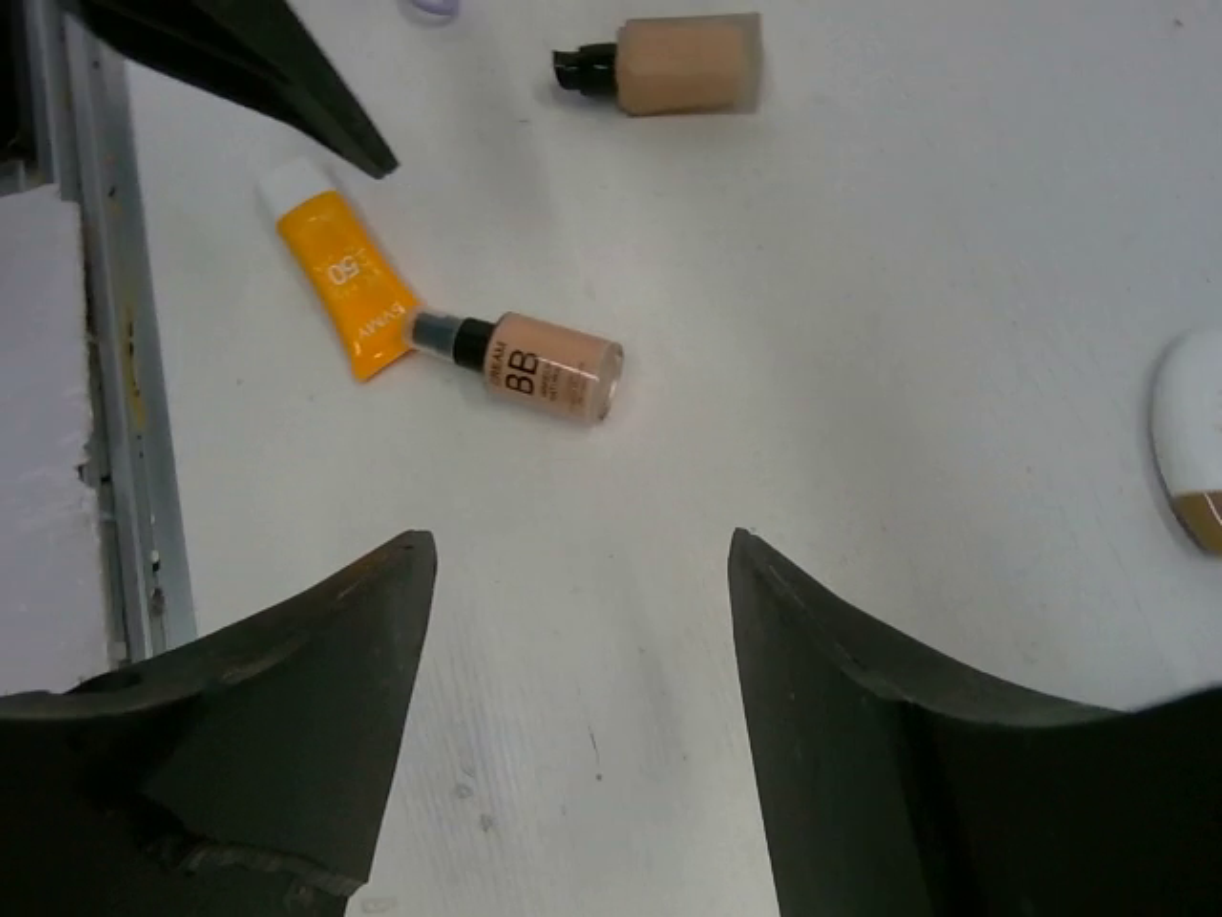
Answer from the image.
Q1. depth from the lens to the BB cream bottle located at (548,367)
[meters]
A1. Approximately 0.308 m.

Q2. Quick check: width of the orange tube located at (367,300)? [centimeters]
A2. It's about 3.4 cm across.

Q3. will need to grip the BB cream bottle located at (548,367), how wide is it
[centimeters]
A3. I'd say 3.5 cm.

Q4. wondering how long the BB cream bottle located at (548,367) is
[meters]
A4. About 0.095 m, I think.

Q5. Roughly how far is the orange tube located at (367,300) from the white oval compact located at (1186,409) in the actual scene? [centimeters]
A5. About 35.3 cm.

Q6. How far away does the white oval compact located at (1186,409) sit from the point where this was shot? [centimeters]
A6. It's 30.0 cm away.

